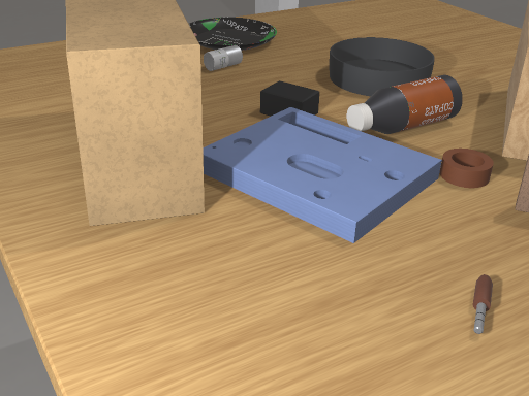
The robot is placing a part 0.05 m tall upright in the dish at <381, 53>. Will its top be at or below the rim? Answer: nope
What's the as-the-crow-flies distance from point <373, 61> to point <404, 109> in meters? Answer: 0.25
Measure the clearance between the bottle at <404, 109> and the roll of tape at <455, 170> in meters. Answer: 0.07
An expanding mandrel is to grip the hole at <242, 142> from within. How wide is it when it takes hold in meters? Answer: 0.02
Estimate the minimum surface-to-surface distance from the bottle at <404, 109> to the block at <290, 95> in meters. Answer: 0.05
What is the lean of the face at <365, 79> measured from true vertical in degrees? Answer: 3
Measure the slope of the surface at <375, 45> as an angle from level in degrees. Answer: 88
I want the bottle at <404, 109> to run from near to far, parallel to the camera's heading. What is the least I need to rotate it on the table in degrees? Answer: 58
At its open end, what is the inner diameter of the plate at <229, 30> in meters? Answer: 0.14
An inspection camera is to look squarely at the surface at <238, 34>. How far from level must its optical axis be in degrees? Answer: 89
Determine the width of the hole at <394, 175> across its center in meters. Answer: 0.02
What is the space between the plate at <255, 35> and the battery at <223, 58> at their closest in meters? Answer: 0.02
